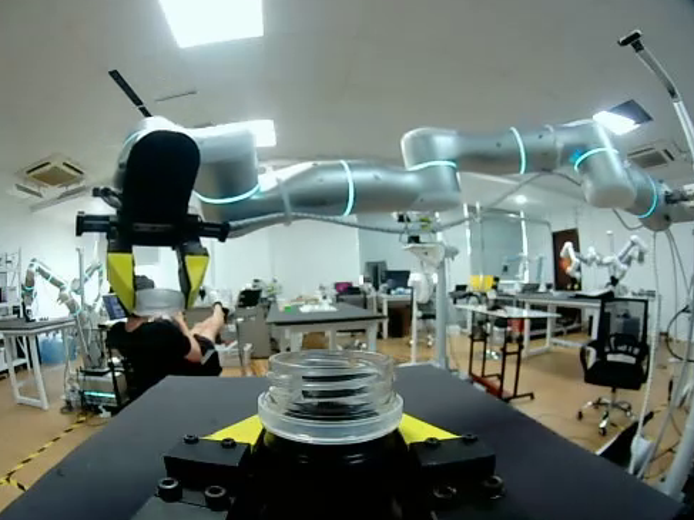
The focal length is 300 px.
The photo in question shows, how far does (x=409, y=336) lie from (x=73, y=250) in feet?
19.759

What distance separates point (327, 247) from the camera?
4551mm

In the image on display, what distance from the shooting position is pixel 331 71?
1928 mm

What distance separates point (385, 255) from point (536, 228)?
3.137 meters

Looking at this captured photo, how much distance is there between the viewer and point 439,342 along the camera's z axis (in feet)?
7.732

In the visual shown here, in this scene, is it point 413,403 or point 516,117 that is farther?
point 516,117

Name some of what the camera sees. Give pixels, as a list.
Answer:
- bottle [328, 502]

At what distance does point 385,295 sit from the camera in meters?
4.223

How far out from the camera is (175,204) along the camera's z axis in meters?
0.242

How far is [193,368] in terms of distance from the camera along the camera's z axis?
143.3cm

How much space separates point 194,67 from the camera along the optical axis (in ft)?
5.353

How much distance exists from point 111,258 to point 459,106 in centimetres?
281.1

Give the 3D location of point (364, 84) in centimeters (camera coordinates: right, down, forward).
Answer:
(15.5, -139.2, 210.0)

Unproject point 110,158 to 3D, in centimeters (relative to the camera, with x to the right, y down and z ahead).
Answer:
(-275.9, -133.2, 265.1)

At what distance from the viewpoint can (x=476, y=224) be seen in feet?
15.616

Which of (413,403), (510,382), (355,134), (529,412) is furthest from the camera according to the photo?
(355,134)

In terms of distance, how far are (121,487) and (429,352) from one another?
3.589m

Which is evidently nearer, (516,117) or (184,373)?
(184,373)
